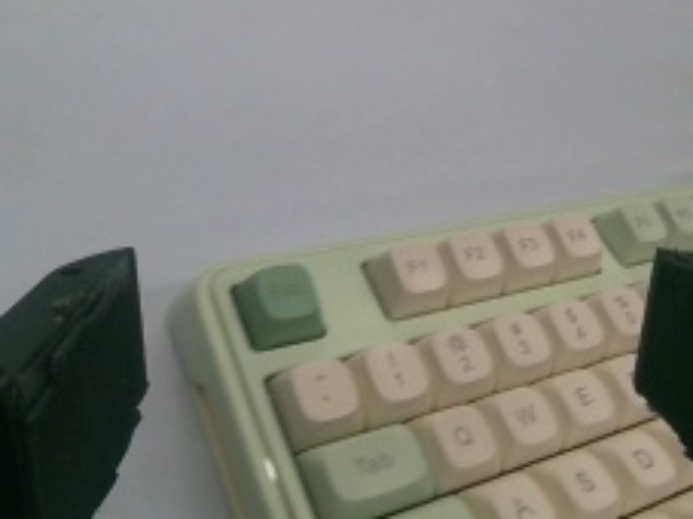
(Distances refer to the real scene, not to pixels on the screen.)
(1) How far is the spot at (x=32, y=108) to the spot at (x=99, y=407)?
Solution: That's roughly 19.8 centimetres.
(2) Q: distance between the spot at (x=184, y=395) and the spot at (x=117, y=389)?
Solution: They're about 9.6 centimetres apart.
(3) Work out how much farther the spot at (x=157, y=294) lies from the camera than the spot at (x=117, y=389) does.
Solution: The gap is 11.3 centimetres.
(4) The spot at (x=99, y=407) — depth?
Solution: I'd say 8.0 centimetres.
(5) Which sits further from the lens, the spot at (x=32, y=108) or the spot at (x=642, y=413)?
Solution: The spot at (x=32, y=108) is more distant.
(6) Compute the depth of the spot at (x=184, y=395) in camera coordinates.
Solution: About 17.9 centimetres from the camera.
